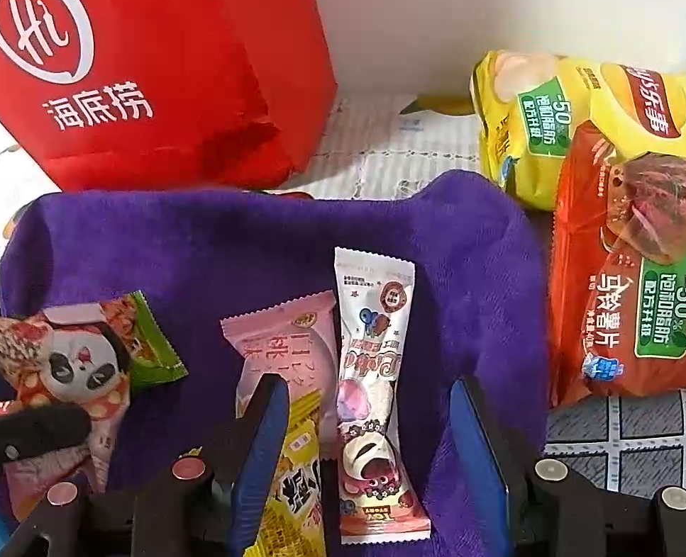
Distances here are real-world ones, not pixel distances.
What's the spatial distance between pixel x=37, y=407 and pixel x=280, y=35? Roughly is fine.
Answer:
roughly 21 cm
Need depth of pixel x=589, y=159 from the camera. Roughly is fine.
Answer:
roughly 17 cm
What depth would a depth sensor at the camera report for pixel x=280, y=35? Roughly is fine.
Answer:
roughly 21 cm
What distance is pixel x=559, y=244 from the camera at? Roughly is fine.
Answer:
roughly 17 cm
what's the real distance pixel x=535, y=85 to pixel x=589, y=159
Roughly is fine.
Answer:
roughly 6 cm
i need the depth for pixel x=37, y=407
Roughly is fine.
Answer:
roughly 13 cm
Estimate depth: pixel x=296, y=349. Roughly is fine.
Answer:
roughly 19 cm
